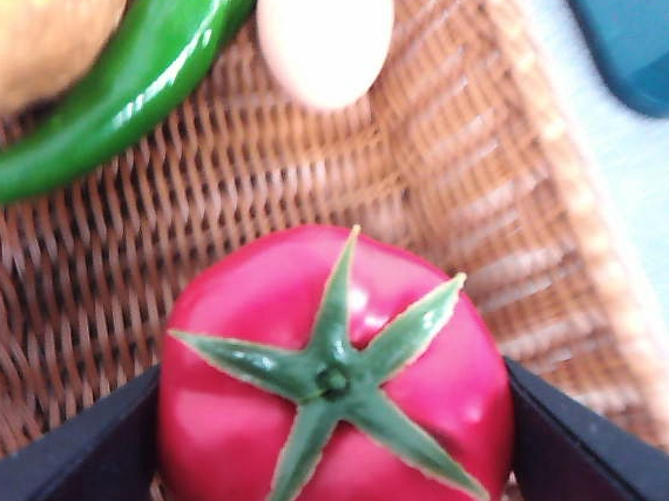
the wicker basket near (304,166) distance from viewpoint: 189 mm.
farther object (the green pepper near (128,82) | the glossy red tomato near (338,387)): The green pepper.
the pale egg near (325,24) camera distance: 162 mm.
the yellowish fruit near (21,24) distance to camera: 130 mm.
